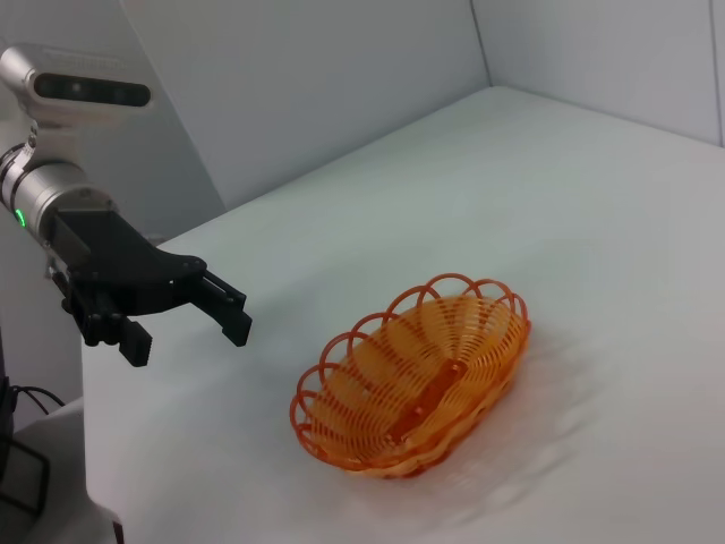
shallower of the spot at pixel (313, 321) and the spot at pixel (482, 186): The spot at pixel (313, 321)
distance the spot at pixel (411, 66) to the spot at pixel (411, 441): 65.1 centimetres
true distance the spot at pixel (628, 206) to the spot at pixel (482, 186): 17.3 centimetres
